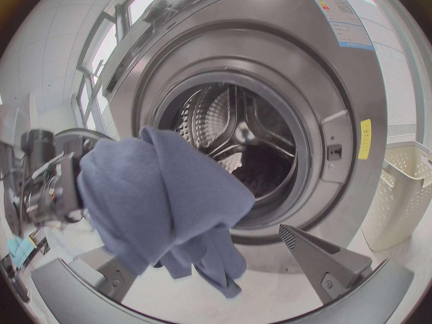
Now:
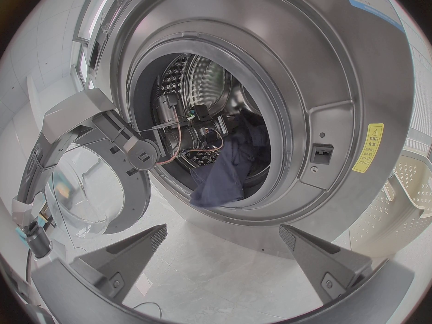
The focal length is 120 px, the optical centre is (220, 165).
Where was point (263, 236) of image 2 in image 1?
[289, 251]
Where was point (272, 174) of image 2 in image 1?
[299, 178]
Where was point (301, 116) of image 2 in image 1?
[315, 127]
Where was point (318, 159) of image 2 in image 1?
[333, 157]
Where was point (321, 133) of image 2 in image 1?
[331, 136]
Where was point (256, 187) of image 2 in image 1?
[279, 200]
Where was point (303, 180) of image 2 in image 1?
[324, 179]
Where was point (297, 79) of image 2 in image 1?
[311, 101]
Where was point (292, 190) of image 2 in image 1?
[316, 191]
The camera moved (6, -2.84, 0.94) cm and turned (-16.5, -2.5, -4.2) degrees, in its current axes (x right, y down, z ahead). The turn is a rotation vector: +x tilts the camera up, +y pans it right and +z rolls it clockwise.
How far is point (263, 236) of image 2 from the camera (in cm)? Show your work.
Same point in image 1: (289, 251)
Lens distortion: too large to triangulate
Depth by eye ~ 28.0 cm
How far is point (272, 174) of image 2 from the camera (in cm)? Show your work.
Same point in image 1: (299, 178)
Lens distortion: too large to triangulate
Depth by eye ~ 14.7 cm
